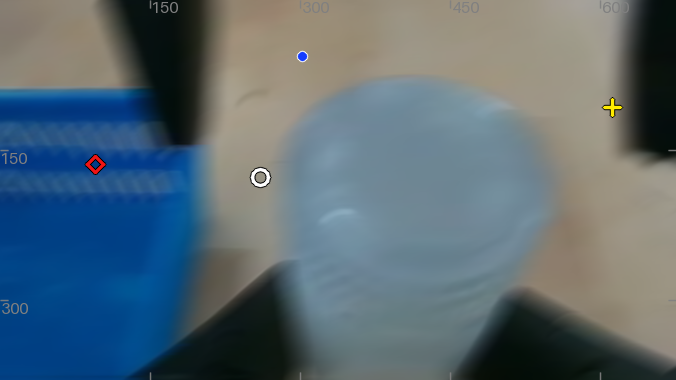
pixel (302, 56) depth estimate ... 26 cm
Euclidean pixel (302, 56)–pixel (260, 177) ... 8 cm
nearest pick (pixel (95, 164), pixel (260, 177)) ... Pixel (95, 164)
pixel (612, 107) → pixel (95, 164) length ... 24 cm
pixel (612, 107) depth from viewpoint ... 24 cm
